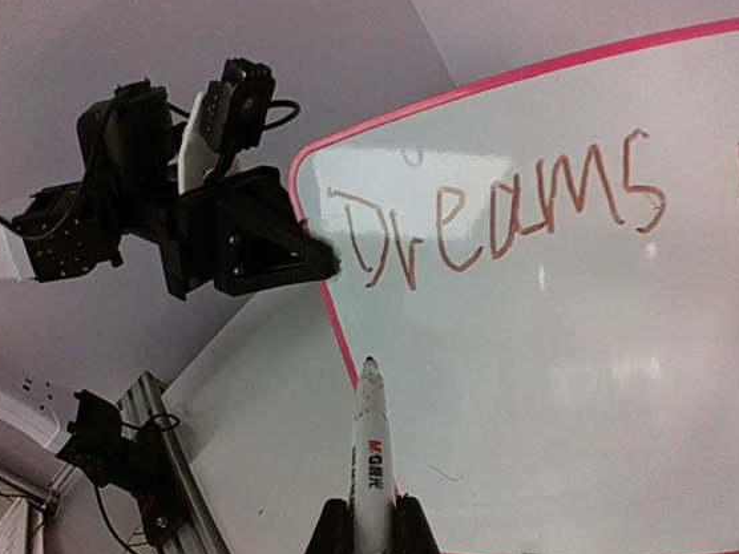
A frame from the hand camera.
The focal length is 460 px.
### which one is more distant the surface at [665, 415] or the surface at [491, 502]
The surface at [491, 502].

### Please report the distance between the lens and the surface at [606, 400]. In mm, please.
Roughly 210 millimeters.

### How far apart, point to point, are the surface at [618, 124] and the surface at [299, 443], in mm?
Roughly 426 millimeters.

